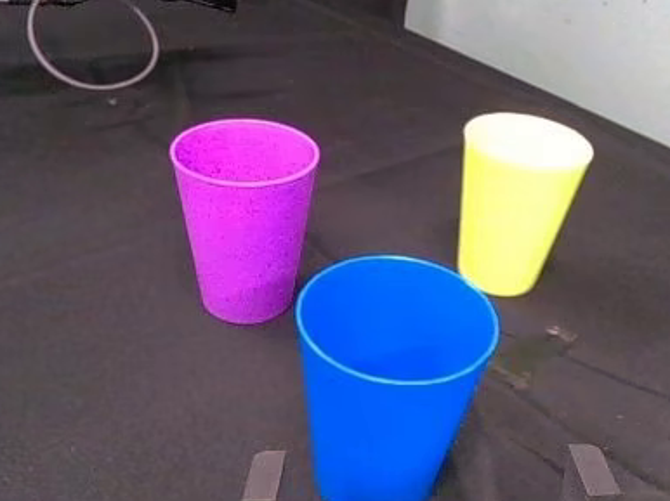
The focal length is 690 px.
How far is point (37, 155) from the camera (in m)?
0.437
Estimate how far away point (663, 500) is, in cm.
26.7
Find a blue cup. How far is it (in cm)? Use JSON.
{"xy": [394, 387], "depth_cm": 18.9}
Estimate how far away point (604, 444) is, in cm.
28.7
